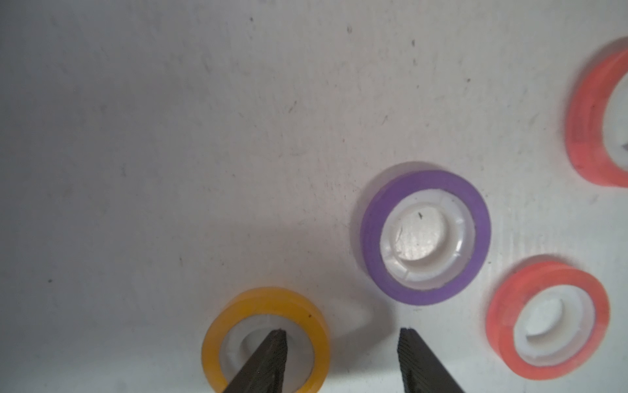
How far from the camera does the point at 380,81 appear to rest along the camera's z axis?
8.3cm

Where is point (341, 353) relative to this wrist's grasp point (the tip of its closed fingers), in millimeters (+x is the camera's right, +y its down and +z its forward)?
(5, 12, 7)

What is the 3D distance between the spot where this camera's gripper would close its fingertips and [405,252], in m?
0.046

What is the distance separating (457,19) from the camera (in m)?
0.082

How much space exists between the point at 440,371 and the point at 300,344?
0.181 feet

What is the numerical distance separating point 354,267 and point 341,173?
0.125ft

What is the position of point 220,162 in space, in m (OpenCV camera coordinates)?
(-0.043, -0.017, 0.085)

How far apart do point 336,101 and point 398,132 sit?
0.027m

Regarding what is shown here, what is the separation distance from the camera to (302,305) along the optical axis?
3.59 inches

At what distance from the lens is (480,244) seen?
0.095 meters

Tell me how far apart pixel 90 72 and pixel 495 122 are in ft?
0.496

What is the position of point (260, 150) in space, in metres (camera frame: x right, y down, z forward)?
(-0.027, -0.021, 0.085)

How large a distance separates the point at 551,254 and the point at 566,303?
0.081ft

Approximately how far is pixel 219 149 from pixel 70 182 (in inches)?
2.23

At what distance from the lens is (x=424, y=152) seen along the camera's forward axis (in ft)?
0.292

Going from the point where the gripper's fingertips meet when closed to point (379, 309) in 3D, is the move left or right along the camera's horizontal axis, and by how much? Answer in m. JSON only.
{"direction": "right", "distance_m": 0.022}

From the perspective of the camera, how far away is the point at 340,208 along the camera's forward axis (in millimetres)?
91

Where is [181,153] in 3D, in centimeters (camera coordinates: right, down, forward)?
(-5.7, -2.0, 8.3)

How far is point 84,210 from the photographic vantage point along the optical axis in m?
0.085

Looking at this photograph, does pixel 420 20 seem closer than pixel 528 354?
Yes

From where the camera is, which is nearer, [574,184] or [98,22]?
[98,22]

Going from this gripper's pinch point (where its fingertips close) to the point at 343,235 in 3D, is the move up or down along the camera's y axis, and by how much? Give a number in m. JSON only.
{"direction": "up", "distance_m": 0.040}

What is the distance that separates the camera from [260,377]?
0.213 feet

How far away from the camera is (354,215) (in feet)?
0.301
